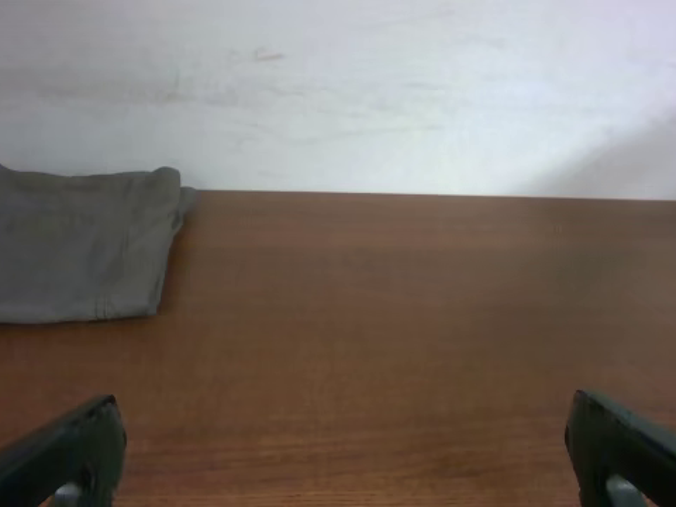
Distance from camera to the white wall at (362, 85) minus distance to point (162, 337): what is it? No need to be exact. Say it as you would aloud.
nineteen centimetres
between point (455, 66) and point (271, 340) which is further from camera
point (455, 66)
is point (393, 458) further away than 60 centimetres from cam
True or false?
false
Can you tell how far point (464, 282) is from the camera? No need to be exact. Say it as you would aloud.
forty-six centimetres
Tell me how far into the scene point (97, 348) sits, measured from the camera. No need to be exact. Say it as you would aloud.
thirty-six centimetres
